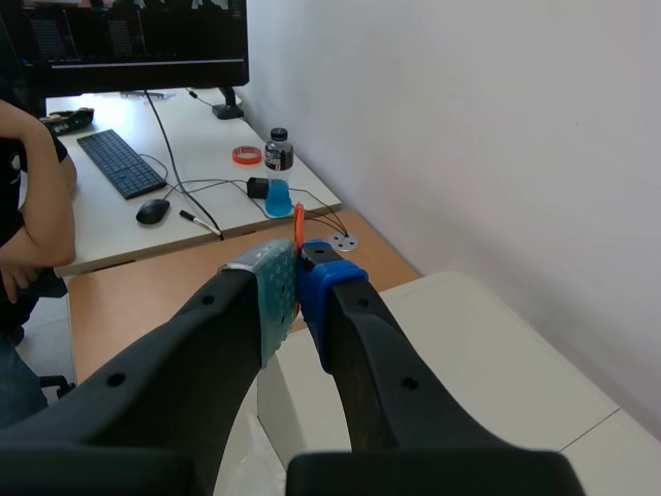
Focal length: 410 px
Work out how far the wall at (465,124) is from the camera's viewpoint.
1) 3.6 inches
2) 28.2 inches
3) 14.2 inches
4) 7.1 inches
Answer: 2
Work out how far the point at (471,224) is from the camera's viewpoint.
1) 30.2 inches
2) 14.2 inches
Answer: 1
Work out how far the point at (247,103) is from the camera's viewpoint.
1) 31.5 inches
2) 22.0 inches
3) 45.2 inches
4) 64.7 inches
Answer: 4
